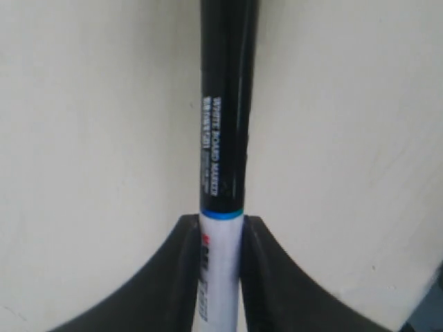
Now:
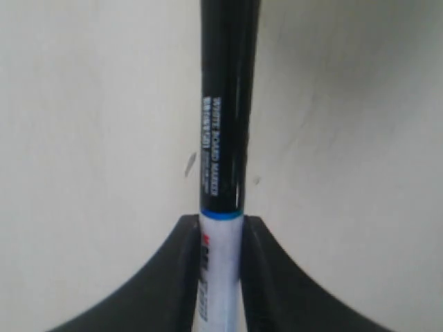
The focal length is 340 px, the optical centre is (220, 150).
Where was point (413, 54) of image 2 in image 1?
out of view
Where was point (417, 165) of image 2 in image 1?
out of view
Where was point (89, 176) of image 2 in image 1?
out of view
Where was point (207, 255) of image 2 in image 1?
moved
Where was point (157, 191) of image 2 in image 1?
out of view
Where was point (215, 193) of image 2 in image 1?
moved
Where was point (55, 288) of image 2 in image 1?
out of view
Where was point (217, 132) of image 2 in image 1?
moved
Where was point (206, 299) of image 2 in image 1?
moved
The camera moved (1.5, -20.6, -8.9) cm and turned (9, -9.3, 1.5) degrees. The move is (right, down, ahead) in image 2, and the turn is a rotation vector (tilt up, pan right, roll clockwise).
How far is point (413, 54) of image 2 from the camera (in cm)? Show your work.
In image 1: out of view, so can't triangulate
Depth by eye ≈ 13.6 cm
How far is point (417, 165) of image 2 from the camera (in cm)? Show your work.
In image 1: out of view, so can't triangulate
Depth by eye ≈ 15.4 cm
